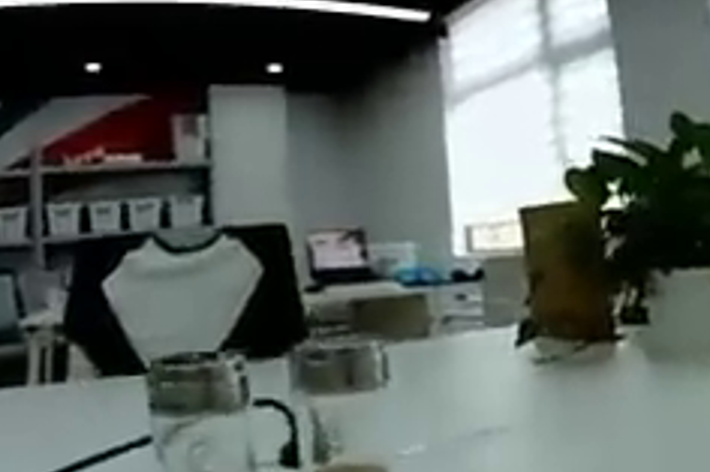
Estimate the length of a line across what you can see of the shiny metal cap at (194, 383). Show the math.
Real size ~ 5.0 cm
Opposite edges: (148, 383), (248, 383)
Size in pixels = 248 - 148 = 100 px
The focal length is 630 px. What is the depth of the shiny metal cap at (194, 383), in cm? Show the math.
Distance from the camera = focal length * real size / size in pixels = 630 * 5.0 / 100 = 31.5 cm
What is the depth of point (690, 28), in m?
2.465
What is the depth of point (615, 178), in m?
0.925
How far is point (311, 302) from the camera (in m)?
3.040
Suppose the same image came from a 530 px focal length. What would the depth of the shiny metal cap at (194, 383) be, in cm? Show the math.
Distance from the camera = focal length * real size / size in pixels = 530 * 5.0 / 100 = 26.5 cm
